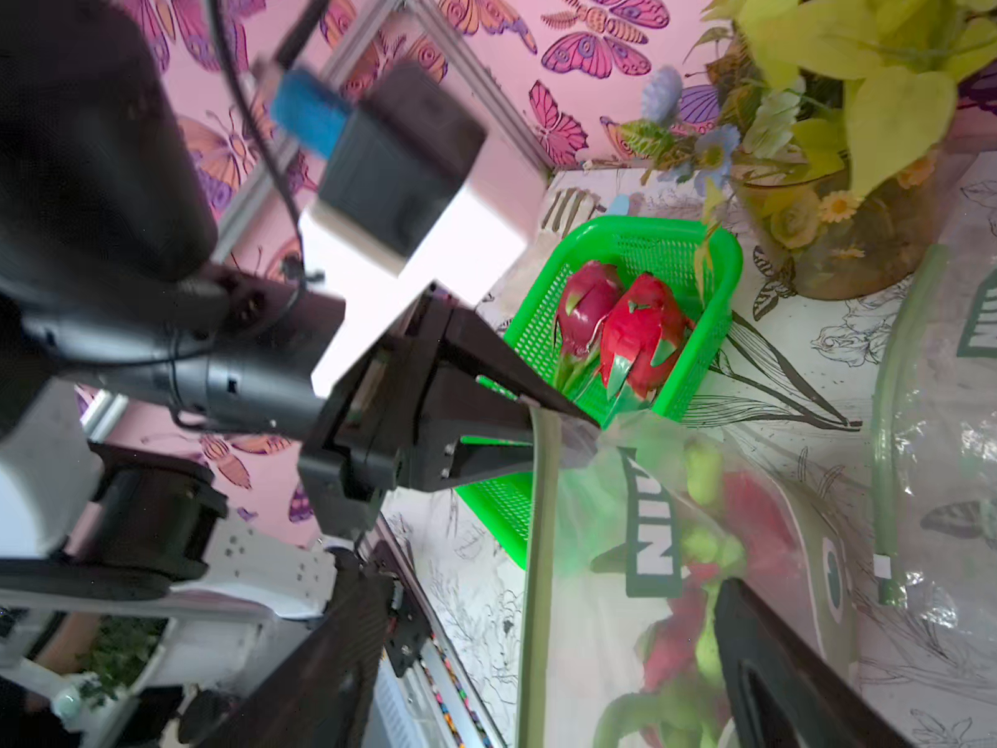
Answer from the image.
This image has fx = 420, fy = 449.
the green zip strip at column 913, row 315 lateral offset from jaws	right 10.3 in
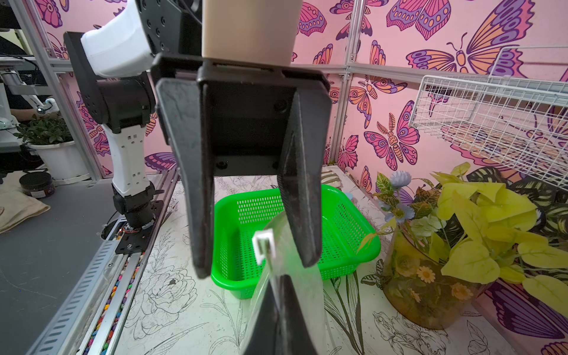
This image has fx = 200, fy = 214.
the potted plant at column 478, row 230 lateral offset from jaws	right 10.1 in
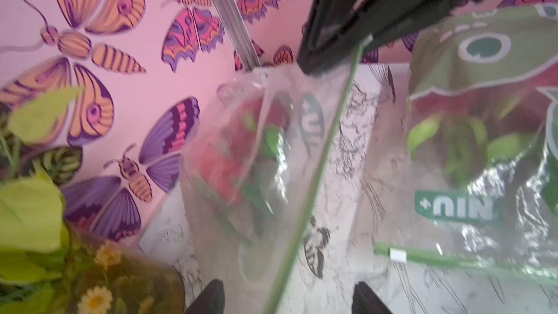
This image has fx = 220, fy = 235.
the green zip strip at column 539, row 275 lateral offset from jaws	right 7.9 in
